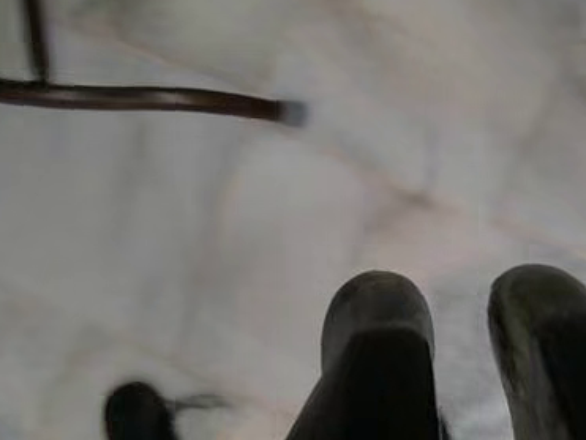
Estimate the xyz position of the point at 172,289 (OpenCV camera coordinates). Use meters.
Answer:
(-0.122, 0.073, 0.683)

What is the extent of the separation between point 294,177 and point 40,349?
0.328 metres

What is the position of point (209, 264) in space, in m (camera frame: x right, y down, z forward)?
(-0.085, 0.047, 0.677)

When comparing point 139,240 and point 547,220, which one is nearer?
point 547,220

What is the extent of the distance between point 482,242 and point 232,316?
0.262 m

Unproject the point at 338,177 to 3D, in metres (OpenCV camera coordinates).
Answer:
(0.048, -0.043, 0.660)

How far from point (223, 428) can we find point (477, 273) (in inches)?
11.79

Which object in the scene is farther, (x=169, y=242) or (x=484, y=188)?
(x=169, y=242)

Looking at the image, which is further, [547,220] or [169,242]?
[169,242]

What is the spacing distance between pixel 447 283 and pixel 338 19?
306mm

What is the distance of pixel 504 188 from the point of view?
61.4cm

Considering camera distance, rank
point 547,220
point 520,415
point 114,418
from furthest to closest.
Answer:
1. point 114,418
2. point 547,220
3. point 520,415

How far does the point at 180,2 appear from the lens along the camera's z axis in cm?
80.3

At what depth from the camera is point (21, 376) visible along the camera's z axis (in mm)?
715

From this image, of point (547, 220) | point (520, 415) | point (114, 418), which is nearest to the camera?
point (520, 415)

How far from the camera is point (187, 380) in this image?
667 mm

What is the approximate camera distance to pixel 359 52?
0.682 metres

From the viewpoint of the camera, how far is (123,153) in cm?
73.5

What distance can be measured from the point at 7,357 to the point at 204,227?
0.259m

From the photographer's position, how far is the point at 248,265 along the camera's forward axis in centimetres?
66.6

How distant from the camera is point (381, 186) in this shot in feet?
2.127

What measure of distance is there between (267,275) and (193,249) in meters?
0.084

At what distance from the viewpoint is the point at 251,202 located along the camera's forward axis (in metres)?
0.677
